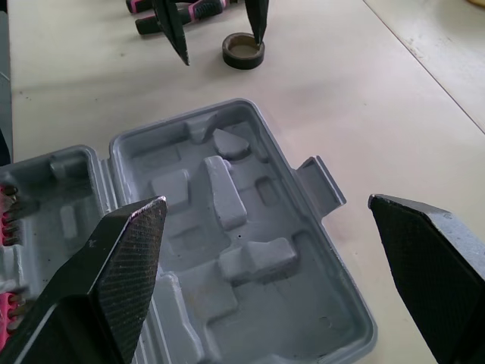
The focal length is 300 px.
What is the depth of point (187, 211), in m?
0.214
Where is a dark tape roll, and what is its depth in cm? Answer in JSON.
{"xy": [241, 62], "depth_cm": 28.0}
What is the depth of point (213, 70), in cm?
28.7
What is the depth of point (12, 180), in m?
0.211
